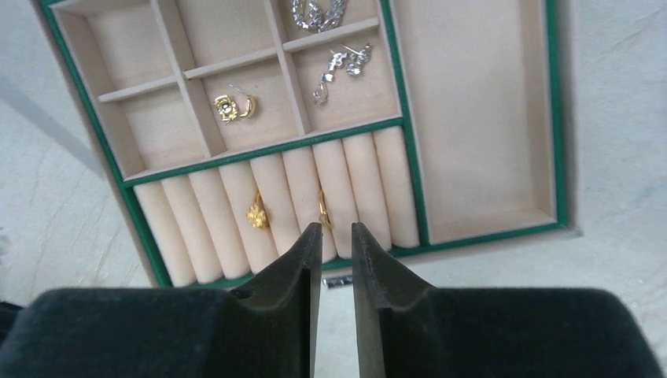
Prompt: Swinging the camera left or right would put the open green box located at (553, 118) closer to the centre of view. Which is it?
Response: Right.

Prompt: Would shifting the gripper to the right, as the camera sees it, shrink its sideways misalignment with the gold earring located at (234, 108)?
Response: No.

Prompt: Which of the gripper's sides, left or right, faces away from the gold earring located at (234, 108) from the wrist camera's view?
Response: Right.

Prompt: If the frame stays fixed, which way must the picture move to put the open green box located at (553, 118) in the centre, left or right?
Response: Left.

